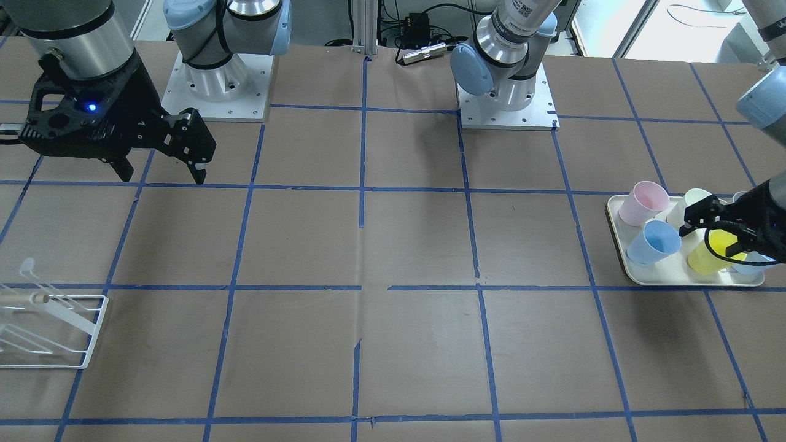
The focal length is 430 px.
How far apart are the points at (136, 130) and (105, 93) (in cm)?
7.8
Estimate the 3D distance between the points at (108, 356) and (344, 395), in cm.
43.0
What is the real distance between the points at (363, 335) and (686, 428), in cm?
59.0
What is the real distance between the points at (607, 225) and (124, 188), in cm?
107.0
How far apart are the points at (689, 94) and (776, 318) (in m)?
0.63
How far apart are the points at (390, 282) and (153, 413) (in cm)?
46.8
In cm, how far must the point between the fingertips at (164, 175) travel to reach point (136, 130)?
9.5
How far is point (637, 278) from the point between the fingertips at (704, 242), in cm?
14.2
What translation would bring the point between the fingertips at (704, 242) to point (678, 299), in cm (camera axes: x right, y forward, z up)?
0.8, 8.2, -12.0
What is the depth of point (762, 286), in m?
0.89
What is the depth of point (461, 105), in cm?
109.6
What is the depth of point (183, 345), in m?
0.78
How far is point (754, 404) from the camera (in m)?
0.77
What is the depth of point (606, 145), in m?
1.07
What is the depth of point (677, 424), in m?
0.75
